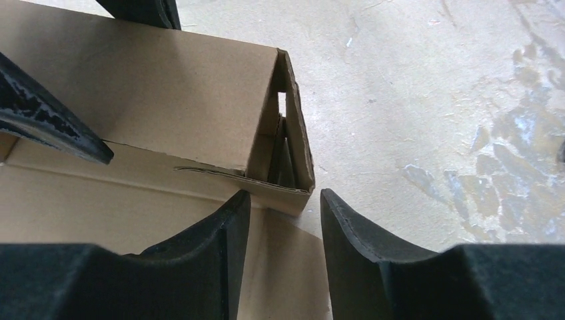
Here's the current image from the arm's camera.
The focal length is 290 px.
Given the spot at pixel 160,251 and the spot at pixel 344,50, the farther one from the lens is the spot at pixel 344,50.
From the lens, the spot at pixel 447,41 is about 22.5 cm away.
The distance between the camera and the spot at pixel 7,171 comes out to 18.4 cm.
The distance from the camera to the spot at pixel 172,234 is 17.3 cm.
